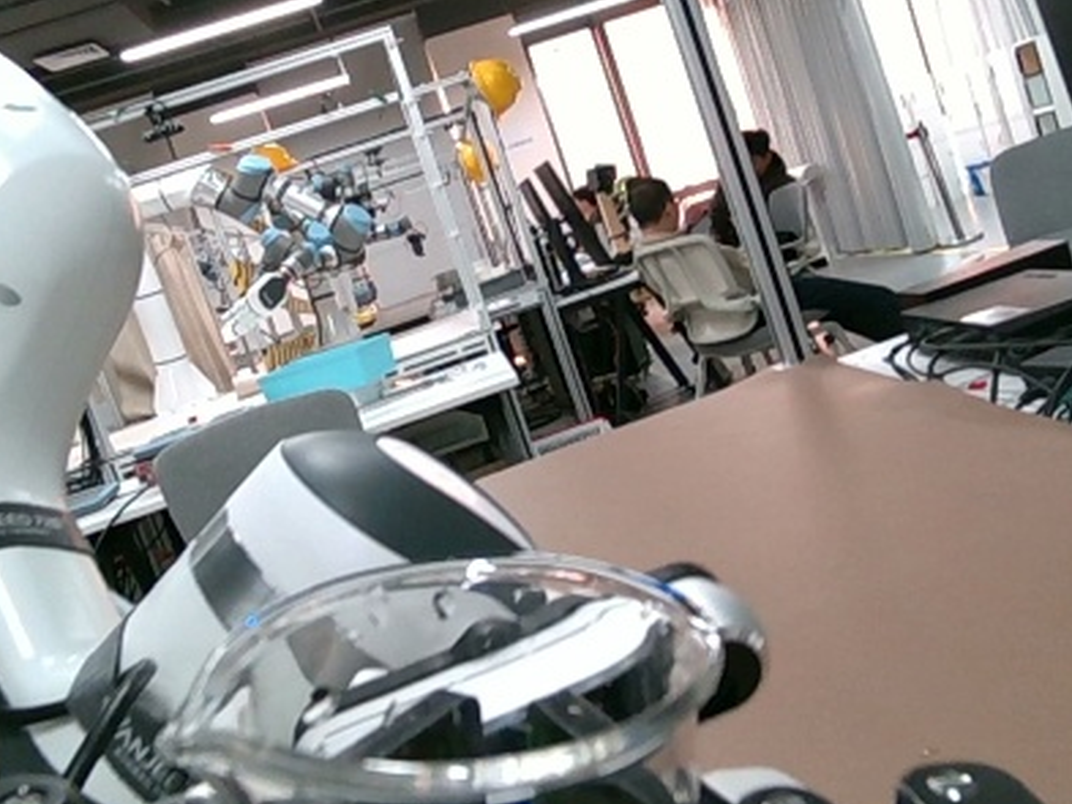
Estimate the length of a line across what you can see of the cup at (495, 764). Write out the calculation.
Actual size ≈ 5.5 cm
Opposite edges: (181, 764), (694, 764)
Size in the image = 694 − 181 = 513 px
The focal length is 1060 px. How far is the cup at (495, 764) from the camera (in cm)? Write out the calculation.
Distance = focal length × actual size / size in the image = 1060 × 5.5 / 513 = 11.4 cm
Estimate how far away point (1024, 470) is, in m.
0.827
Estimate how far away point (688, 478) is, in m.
1.102
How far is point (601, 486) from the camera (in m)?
1.188
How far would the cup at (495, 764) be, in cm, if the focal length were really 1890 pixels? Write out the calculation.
Distance = focal length × actual size / size in the image = 1890 × 5.5 / 513 = 20.3 cm
